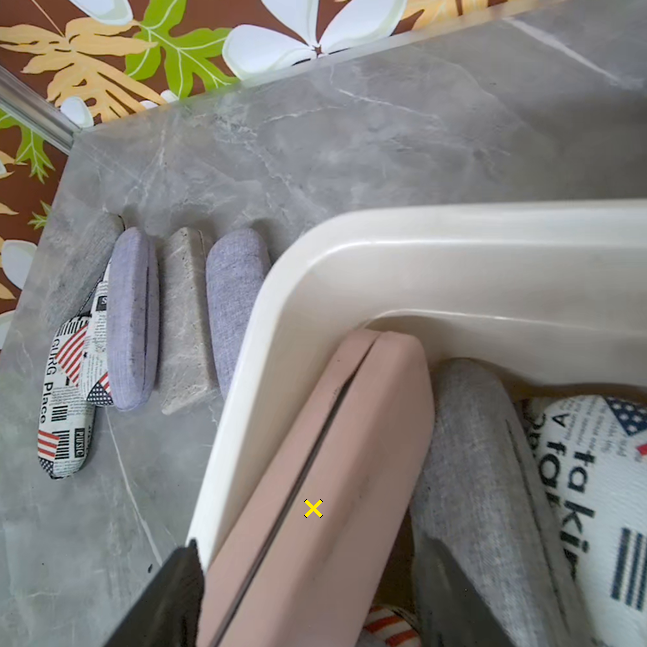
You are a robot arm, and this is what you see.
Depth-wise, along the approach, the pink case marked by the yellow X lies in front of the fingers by 4.4 cm.
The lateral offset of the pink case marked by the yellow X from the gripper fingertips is 0.6 cm to the right.
